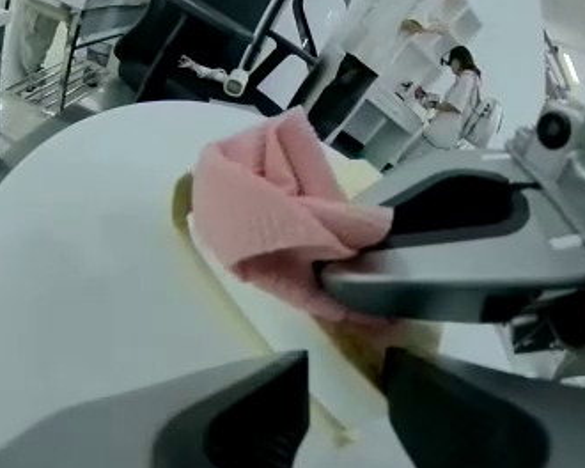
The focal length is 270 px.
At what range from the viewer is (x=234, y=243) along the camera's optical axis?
0.346 feet

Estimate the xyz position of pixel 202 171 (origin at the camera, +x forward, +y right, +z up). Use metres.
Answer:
(0.104, -0.036, 0.024)

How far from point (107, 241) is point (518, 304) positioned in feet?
0.680

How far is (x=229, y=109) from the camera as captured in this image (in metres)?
0.295

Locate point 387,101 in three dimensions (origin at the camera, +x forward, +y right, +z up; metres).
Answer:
(2.049, 0.795, 1.155)

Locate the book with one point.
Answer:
(234, 284)

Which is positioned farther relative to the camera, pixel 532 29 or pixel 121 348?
pixel 532 29

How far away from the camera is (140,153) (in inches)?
7.36

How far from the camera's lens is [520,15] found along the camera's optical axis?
1.635 metres

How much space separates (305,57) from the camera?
954 millimetres

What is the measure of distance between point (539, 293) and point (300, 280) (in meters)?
0.106

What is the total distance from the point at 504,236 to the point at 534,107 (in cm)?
419.1

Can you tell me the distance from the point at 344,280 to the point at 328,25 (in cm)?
147.0

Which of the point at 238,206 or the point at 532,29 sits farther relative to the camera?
the point at 532,29

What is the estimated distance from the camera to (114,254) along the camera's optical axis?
137 millimetres

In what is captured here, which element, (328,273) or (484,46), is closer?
(328,273)

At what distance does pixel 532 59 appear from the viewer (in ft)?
6.457

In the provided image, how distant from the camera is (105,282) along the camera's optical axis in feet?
0.413
